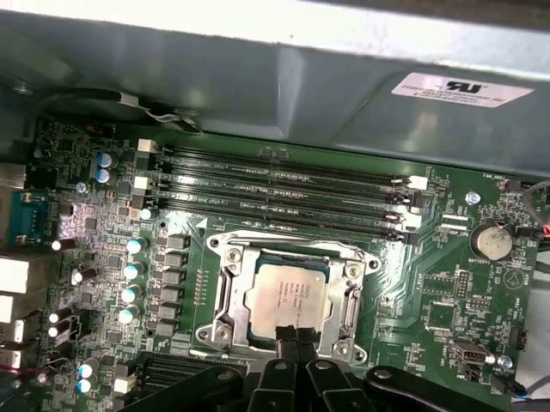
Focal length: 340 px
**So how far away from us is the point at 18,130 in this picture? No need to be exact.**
15 centimeters

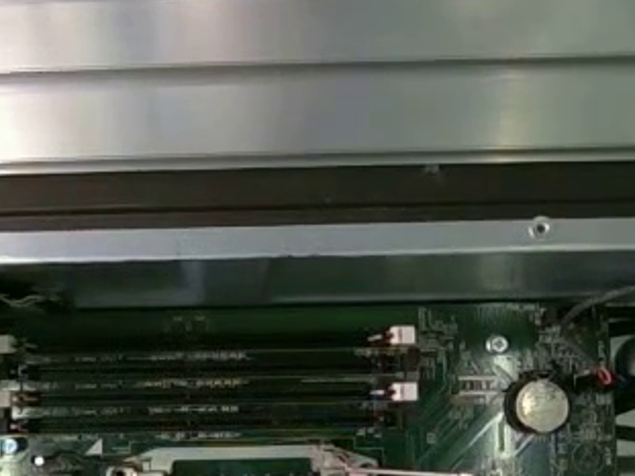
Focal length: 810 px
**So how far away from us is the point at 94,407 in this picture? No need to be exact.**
30 centimeters

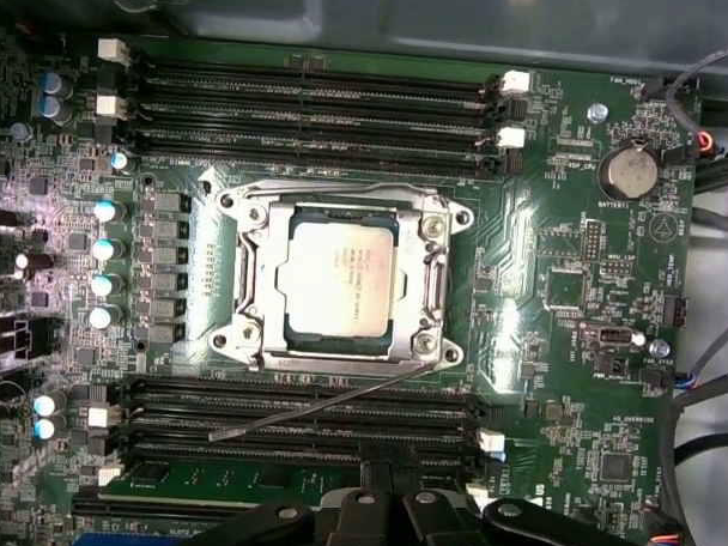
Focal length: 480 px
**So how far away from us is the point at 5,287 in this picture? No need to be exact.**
19 centimeters

